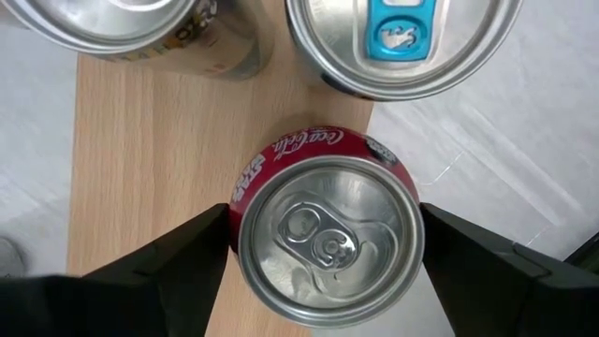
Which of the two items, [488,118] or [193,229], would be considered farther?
[488,118]

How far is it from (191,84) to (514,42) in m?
0.24

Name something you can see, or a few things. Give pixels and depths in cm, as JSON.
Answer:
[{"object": "red can", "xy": [323, 238], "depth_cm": 9.2}]

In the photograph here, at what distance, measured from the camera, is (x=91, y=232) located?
0.743 feet

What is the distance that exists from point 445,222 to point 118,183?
21.3 centimetres

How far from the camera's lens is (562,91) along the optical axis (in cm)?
24.0

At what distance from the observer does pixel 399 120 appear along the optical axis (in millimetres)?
246

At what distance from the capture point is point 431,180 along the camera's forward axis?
0.846 ft

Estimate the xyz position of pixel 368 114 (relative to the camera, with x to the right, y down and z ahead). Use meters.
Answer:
(0.047, -0.036, 0.205)

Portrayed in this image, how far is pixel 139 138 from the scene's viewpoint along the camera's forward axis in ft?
0.68

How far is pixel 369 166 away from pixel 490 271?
40 mm

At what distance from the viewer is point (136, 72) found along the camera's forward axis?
0.649 feet

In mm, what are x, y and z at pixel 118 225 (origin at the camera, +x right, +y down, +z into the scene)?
(-134, 42, 225)

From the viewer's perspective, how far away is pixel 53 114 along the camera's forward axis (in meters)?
0.25

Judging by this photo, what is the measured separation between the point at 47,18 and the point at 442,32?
90 mm

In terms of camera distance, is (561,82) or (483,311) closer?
(483,311)

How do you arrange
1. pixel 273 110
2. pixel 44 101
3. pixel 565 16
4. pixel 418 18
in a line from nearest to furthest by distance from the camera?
pixel 418 18, pixel 273 110, pixel 565 16, pixel 44 101

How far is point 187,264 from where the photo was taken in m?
0.07
